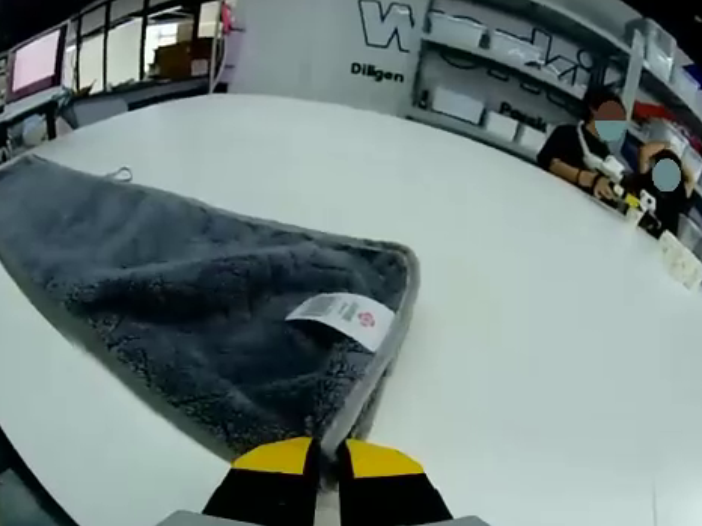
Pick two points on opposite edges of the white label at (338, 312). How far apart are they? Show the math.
True size ~ 4.6 cm
Opposite edges: (305, 300), (387, 331)
Size in the image = sqrt((387 - 305)**2 + (331 - 300)**2) = 88 px
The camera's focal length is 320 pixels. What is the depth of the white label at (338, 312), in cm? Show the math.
Depth = focal length * true size / size in the image = 320 * 4.6 / 88 = 16.7 cm
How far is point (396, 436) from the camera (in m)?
0.139
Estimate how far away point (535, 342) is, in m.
0.199
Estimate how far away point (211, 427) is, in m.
0.130
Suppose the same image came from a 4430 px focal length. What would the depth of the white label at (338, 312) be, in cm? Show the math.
Depth = focal length * true size / size in the image = 4430 * 4.6 / 88 = 231.6 cm
